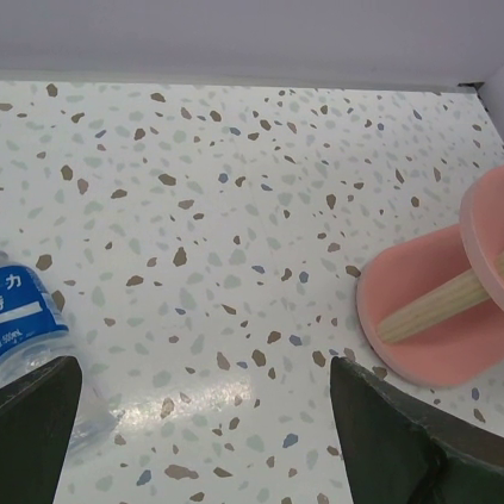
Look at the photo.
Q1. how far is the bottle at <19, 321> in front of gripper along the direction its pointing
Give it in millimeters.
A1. 150 mm or so.

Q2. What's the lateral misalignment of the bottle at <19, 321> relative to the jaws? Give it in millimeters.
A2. It comes to 160 mm left.

